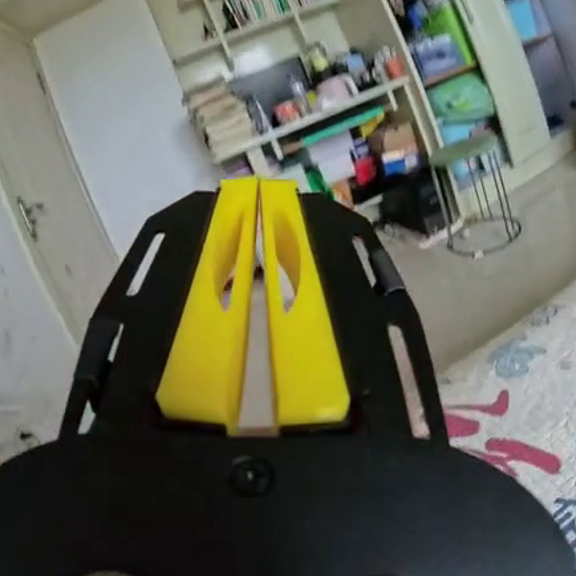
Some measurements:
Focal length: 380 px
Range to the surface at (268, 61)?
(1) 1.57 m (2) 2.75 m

(2)

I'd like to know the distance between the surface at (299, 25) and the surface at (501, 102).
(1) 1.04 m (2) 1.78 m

(2)

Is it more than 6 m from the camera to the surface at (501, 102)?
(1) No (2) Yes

(1)

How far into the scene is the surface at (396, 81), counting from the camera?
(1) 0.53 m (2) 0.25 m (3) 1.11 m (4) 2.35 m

(4)

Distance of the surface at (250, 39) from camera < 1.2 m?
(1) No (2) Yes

(1)

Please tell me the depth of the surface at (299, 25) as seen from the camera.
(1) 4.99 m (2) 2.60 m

(2)

